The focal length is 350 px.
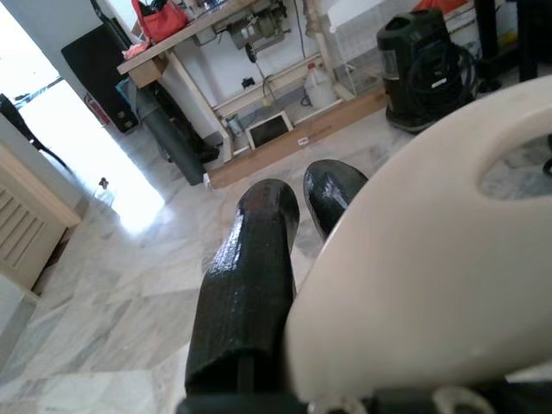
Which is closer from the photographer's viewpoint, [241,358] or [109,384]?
[241,358]

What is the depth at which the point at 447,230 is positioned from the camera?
7.0 centimetres

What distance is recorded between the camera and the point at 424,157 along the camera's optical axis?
0.280 feet

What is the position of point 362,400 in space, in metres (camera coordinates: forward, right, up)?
(0.065, 0.016, -0.037)

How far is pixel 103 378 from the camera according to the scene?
1150mm

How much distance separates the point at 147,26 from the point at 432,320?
1.78 metres

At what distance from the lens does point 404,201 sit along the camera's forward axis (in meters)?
0.08

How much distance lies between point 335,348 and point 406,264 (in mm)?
24

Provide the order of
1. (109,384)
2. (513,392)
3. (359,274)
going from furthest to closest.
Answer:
(109,384) > (359,274) > (513,392)

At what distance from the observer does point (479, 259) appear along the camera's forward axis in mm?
64

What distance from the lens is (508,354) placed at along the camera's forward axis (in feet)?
0.20

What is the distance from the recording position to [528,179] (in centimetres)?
101.9

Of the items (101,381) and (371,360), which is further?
(101,381)

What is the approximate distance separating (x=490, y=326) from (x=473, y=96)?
1499 millimetres

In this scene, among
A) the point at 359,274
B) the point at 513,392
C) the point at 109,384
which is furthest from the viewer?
the point at 109,384

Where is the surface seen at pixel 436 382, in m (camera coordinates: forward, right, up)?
(0.067, 0.031, -0.035)

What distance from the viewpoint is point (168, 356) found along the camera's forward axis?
1.10 m

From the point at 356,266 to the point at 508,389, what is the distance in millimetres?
34

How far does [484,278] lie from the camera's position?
0.06m

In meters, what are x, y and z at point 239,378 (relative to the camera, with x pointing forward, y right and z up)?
(0.083, -0.009, -0.042)

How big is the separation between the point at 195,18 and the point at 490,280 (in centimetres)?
185.6
